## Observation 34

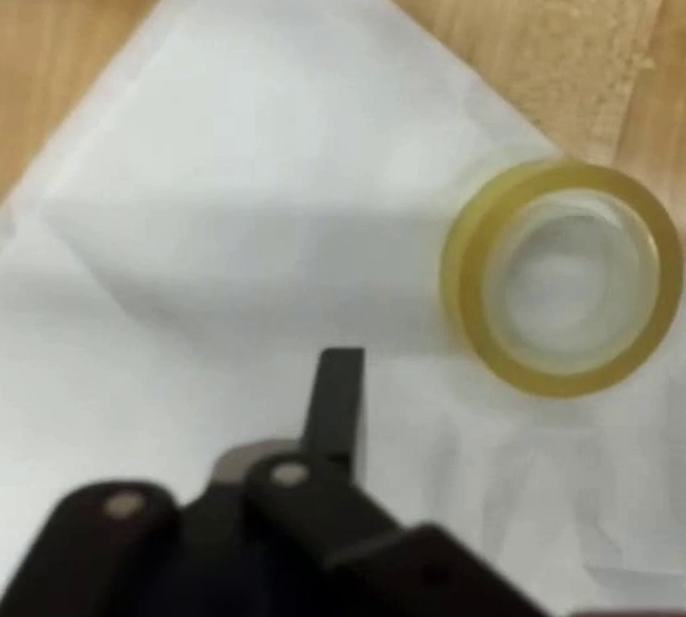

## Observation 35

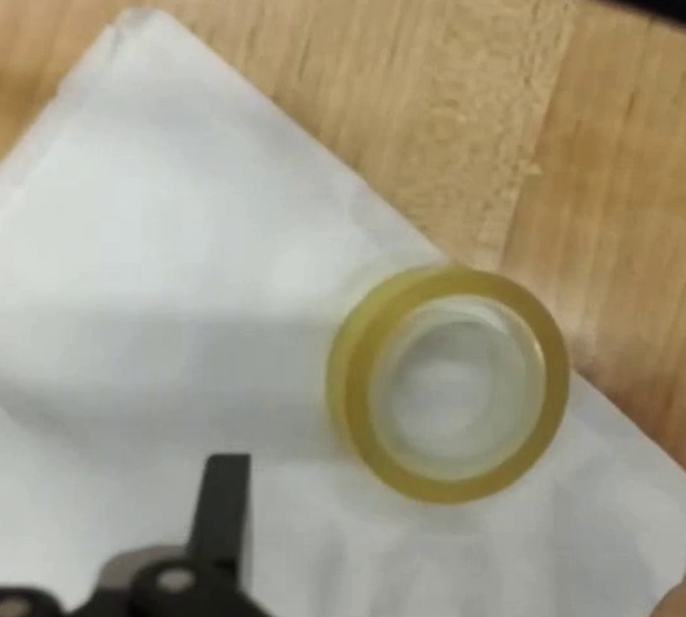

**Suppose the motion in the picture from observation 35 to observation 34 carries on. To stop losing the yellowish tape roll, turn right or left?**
Right

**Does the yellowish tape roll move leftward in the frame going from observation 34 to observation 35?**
Yes

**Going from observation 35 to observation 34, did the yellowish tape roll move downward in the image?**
No

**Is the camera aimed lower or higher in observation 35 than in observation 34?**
Higher

